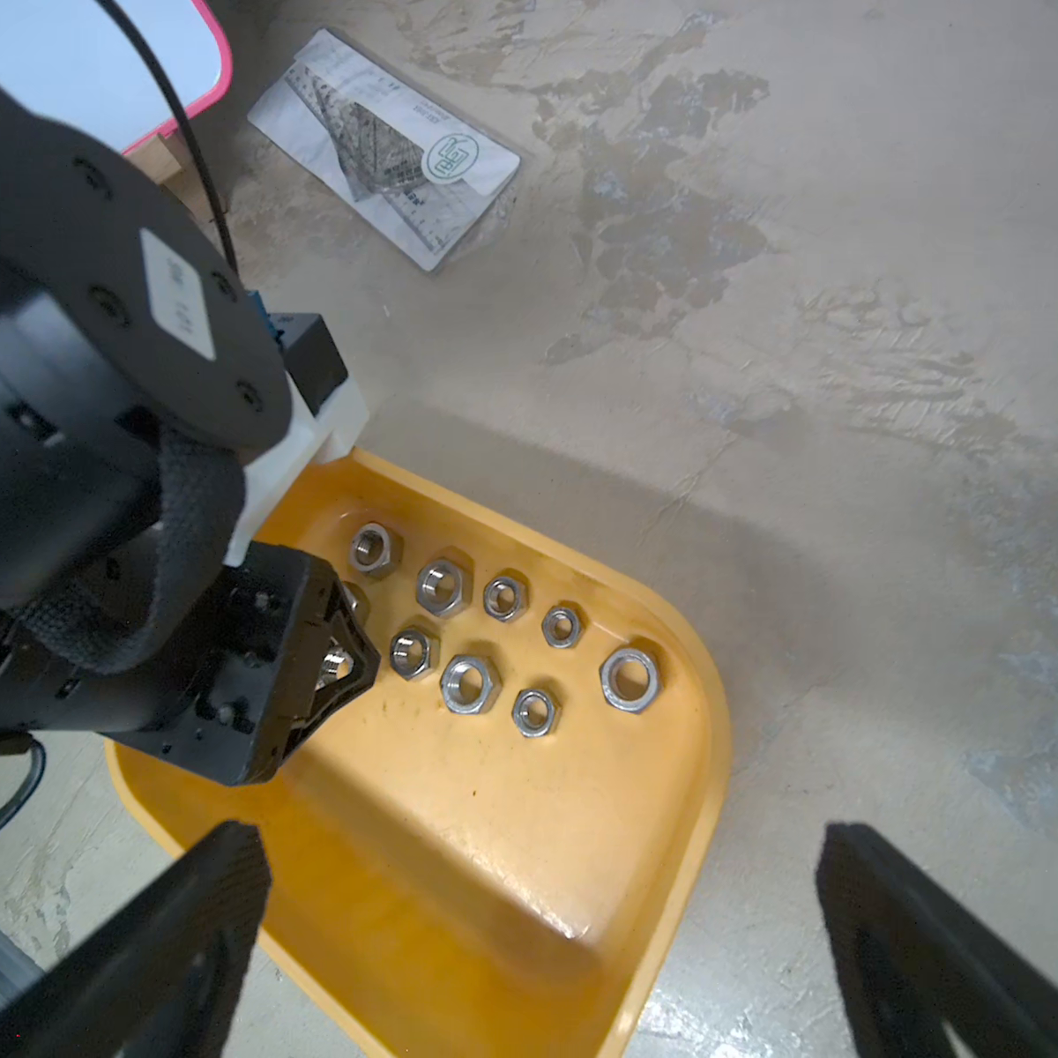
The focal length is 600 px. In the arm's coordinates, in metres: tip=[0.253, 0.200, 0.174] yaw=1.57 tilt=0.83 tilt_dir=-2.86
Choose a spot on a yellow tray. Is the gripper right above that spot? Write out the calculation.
Yellow tray: at (483, 861)
Spot straight below the gripper: (660, 790)
Gap right in the picture ≈ -0.079 m
Gap up in the picture ≈ -0.029 m
Picture right, in the arm's axes = (cos(yaw), sin(yaw)) = (cos(1.57), sin(1.57)) = (0.001, 1.000)
Picture up, in the arm's axes = (-sin(yaw), cos(yaw)) = (-1.000, 0.001)
Move = gap right × picture right + gap up × picture up = -0.079 × (0.001, 1.000) + (-0.029) × (-1.000, 0.001) = (0.029, -0.079) m
New position = tip + move = (0.253, 0.200) + (0.029, -0.079) = (0.282, 0.121) m
Length of the move = √(0.029² + (-0.079)²) = 0.084 m
Lined up (within 0.02 m)? 0.084 ≥ 0.02, so no
